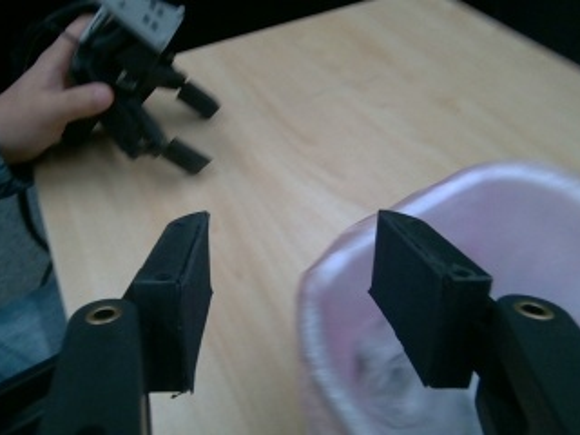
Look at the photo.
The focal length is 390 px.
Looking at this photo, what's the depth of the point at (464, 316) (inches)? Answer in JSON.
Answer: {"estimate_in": 3.0}
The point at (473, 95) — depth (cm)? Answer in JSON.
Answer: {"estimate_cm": 44.9}
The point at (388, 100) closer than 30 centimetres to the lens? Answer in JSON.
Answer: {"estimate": false}
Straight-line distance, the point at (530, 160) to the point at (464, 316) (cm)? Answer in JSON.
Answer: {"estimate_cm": 37.5}
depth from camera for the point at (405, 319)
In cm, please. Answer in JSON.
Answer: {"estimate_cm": 9.0}
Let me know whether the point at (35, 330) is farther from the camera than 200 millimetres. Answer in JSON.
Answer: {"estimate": true}
